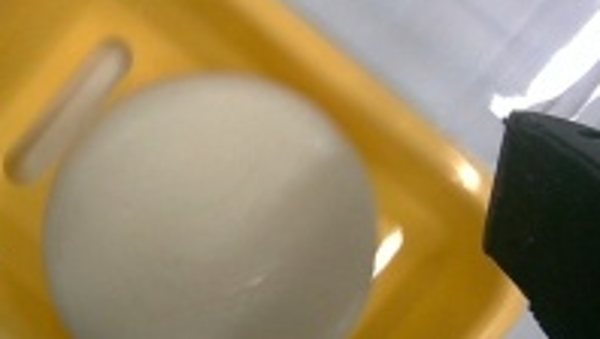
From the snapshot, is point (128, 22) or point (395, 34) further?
point (395, 34)

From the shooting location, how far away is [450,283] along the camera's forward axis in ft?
0.52

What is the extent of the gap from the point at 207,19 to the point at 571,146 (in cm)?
8.3

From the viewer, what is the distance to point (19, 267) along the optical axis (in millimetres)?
154

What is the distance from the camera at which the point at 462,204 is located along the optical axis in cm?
14.6

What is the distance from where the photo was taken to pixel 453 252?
0.521 feet

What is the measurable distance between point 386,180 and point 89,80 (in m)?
0.07

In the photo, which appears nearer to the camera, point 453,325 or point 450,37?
point 453,325

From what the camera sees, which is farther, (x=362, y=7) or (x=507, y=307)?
(x=362, y=7)

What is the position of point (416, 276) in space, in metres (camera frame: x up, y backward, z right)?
(-0.025, -0.162, 0.026)

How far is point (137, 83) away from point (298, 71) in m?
0.04

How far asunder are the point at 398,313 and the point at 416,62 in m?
0.06

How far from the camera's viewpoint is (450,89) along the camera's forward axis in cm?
17.2

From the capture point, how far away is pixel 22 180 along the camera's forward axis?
0.15 meters

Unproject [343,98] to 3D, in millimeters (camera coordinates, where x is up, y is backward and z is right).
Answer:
(15, -138, 8)

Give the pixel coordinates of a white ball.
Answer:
(207, 234)

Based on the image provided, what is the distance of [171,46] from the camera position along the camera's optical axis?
0.15 m

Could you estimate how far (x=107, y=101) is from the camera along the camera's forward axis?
15.2 centimetres
